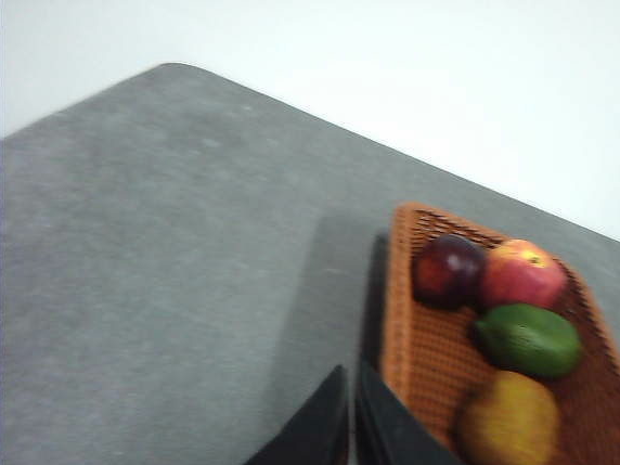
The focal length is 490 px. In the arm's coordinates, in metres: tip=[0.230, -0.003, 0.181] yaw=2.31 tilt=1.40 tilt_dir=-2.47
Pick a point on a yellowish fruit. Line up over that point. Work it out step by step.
Yellowish fruit: pixel (509, 423)
Where the gripper would land: below the picture
Offset right in the picture ≈ 0.139 m
Offset up in the picture ≈ 0.110 m
Picture right, in the arm's axes = (cos(yaw), sin(yaw)) = (cos(2.31), sin(2.31)) = (-0.674, 0.739)
Picture up, in the arm's axes = (-sin(yaw), cos(yaw)) = (-0.739, -0.674)
Move = offset right × picture right + offset up × picture up = 0.139 × (-0.674, 0.739) + 0.110 × (-0.739, -0.674) = (-0.175, 0.029) m
Target = tip + move = (0.230, -0.003) + (-0.175, 0.029) = (0.055, 0.026) m
Length of the move = √((-0.175)² + 0.029²) = 0.177 m
Lined up before moving (within 0.02 m)? 0.177 ≥ 0.02, so no
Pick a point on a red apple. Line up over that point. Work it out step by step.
Red apple: pixel (522, 275)
Where the gripper would land: below the picture
Offset right in the picture ≈ 0.179 m
Offset up in the picture ≈ 0.252 m
Picture right, in the arm's axes = (cos(yaw), sin(yaw)) = (cos(2.31), sin(2.31)) = (-0.674, 0.739)
Picture up, in the arm's axes = (-sin(yaw), cos(yaw)) = (-0.739, -0.674)
Move = offset right × picture right + offset up × picture up = 0.179 × (-0.674, 0.739) + 0.252 × (-0.739, -0.674) = (-0.307, -0.038) m
Target = tip + move = (0.230, -0.003) + (-0.307, -0.038) = (-0.077, -0.041) m
Length of the move = √((-0.307)² + (-0.038)²) = 0.309 m
Lined up before moving (within 0.02 m)? 0.309 ≥ 0.02, so no
